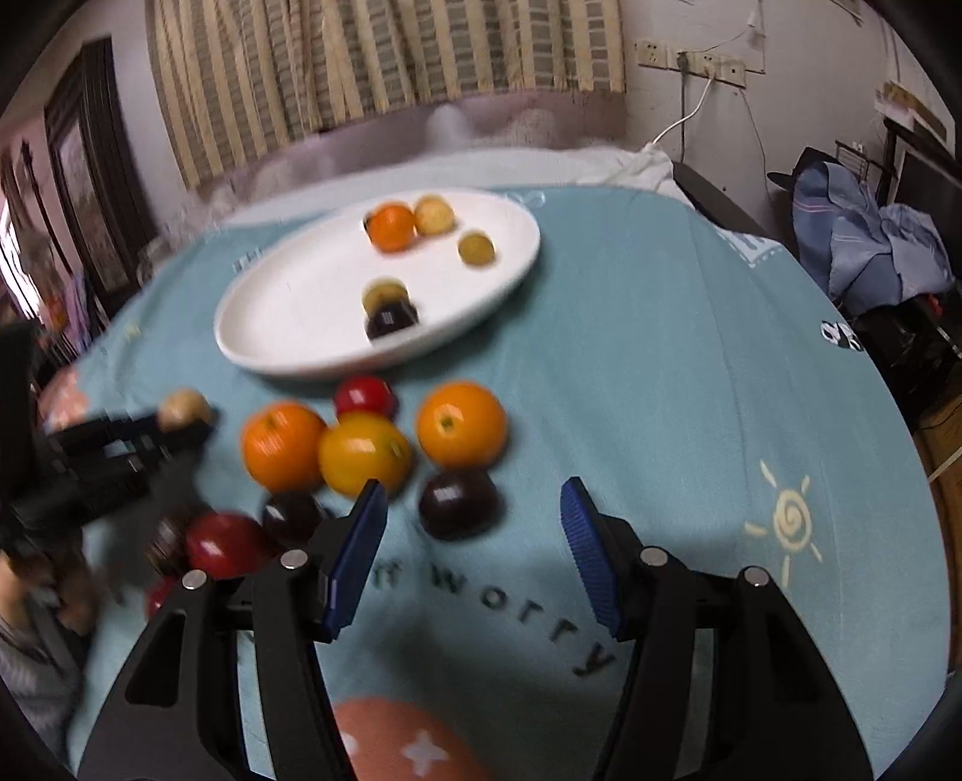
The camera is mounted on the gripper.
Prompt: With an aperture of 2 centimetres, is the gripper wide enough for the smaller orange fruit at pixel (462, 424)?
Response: No.

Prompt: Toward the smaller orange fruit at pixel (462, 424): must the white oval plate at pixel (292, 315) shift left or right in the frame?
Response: Right.

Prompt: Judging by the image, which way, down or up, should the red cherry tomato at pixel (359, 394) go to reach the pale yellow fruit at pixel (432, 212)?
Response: Up.

